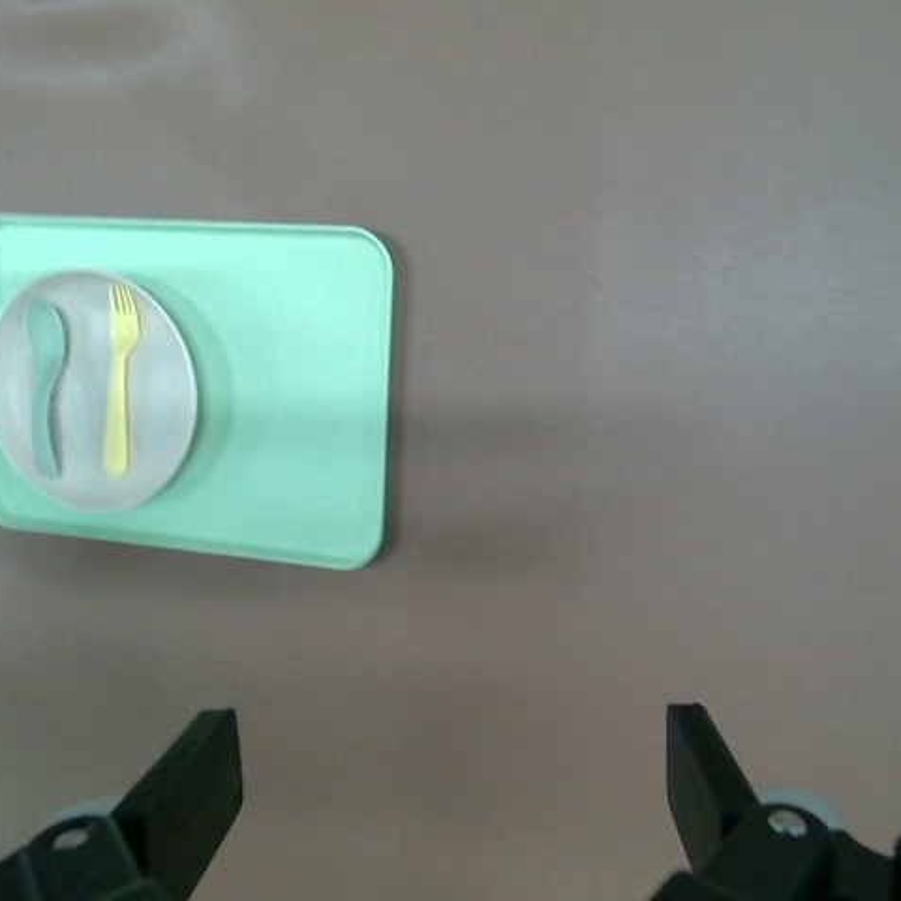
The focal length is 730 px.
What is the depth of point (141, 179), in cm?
58.0
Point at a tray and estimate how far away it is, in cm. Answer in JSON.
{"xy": [291, 376], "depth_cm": 57.4}
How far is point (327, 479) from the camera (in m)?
0.580
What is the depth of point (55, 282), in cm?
58.0
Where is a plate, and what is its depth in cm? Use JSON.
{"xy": [164, 404], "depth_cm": 59.7}
